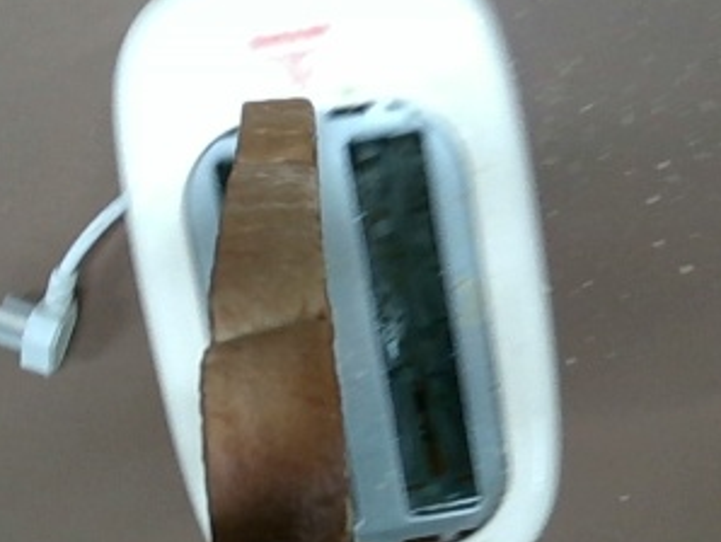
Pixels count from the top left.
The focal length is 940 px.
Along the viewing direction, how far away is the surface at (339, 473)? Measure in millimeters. The camera is 134mm from the surface at (339, 473).
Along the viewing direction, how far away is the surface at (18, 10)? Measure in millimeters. The camera is 428mm from the surface at (18, 10).
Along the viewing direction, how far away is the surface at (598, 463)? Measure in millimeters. The camera is 495mm from the surface at (598, 463).
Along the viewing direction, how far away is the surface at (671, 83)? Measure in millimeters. The camera is 446mm from the surface at (671, 83).
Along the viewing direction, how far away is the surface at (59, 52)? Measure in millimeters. The camera is 434mm from the surface at (59, 52).
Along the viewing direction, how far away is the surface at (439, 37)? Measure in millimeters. The camera is 282mm from the surface at (439, 37).
